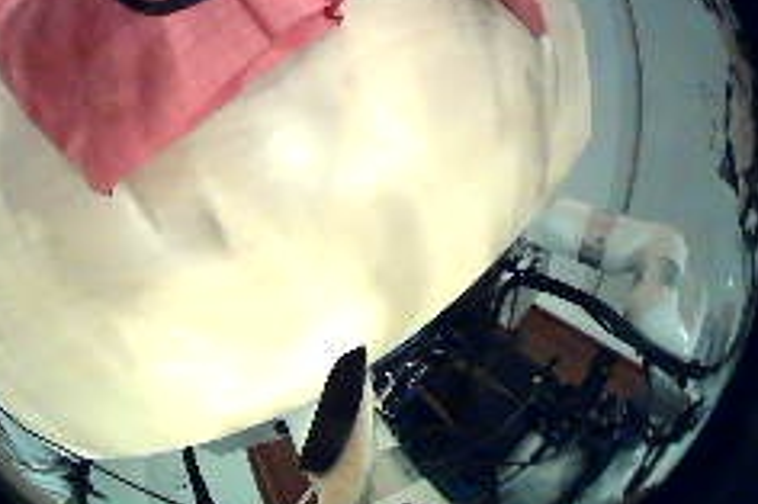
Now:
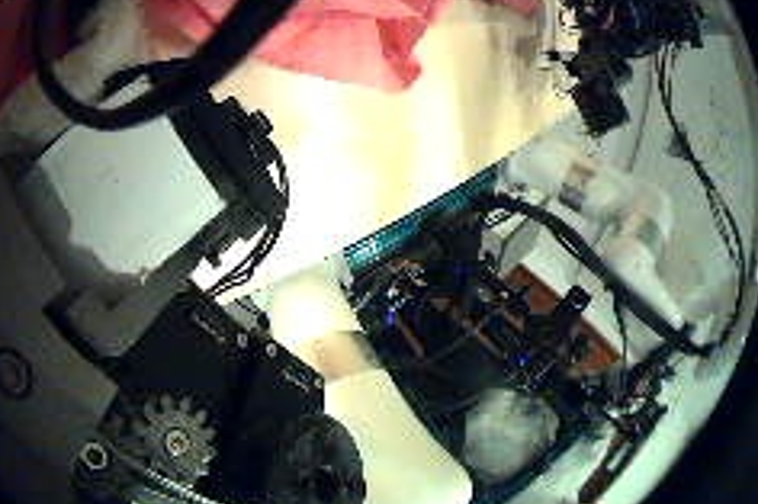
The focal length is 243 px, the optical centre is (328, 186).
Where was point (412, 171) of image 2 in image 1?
[440, 282]
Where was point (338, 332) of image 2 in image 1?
[375, 455]
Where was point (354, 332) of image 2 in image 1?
[392, 449]
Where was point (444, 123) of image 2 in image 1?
[470, 225]
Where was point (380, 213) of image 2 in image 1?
[408, 328]
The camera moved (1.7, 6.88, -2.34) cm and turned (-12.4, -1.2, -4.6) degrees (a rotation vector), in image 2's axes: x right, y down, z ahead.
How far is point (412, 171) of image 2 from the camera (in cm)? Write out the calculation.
Match in image 1: (440, 282)
Lens distortion: too large to triangulate
Estimated depth ≈ 24.9 cm
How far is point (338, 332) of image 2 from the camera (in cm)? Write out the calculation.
Match in image 1: (375, 455)
Lens distortion: too large to triangulate
Estimated depth ≈ 20.7 cm
